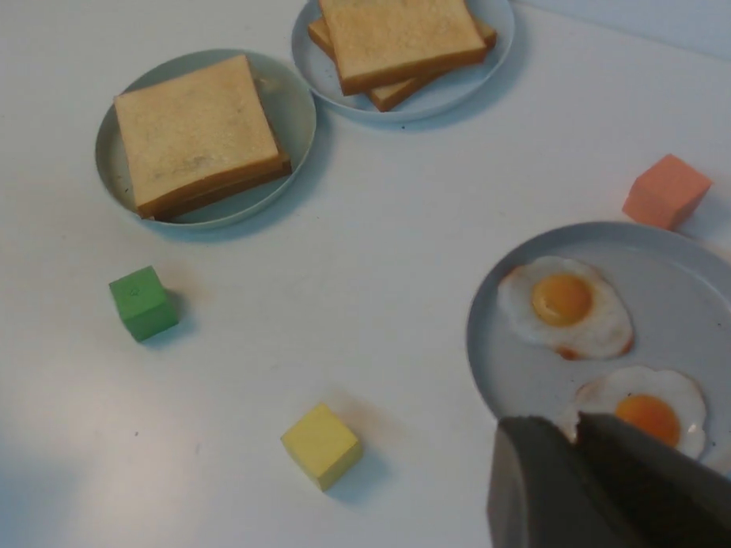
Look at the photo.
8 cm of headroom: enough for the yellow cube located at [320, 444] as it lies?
Yes
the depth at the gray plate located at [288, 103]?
Roughly 62.0 cm
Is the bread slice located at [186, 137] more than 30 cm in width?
No
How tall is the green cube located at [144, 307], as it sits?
Roughly 3.8 cm
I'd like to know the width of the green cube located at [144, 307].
Roughly 3.6 cm
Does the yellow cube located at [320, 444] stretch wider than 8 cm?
No
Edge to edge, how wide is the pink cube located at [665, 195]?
Roughly 4.1 cm
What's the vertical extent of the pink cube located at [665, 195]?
Roughly 3.7 cm
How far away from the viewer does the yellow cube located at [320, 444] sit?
Roughly 43.5 cm
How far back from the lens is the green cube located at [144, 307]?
Roughly 50.6 cm
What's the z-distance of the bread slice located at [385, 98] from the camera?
Roughly 58.0 cm
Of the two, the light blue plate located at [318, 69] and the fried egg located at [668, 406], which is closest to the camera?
The fried egg
